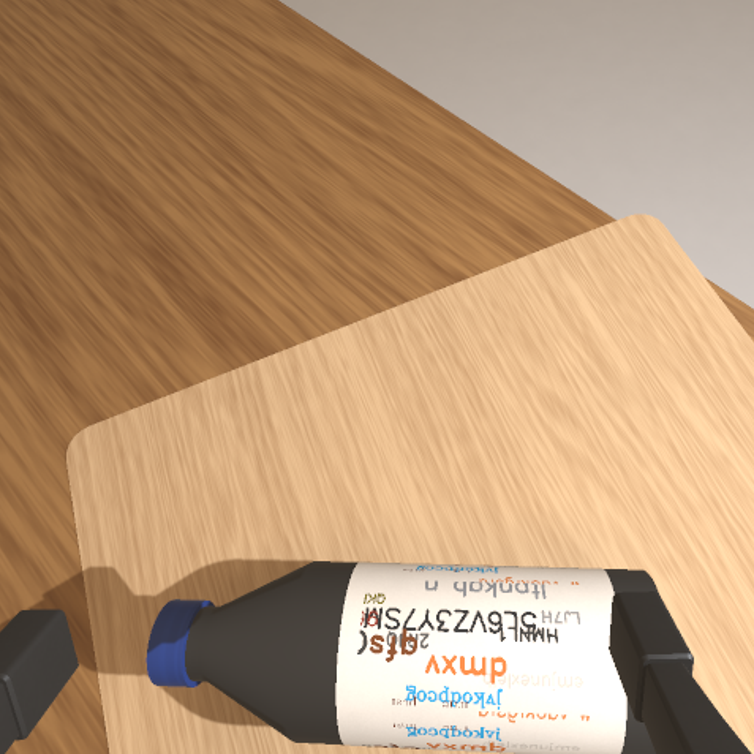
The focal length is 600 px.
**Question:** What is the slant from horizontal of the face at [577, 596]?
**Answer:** ~36°

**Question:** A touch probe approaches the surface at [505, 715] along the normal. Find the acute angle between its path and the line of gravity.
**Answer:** ~36°

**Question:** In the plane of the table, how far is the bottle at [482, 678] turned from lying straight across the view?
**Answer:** ~4°

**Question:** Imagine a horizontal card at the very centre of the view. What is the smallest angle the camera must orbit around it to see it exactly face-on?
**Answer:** ~27°

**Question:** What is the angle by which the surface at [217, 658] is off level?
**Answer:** ~32°

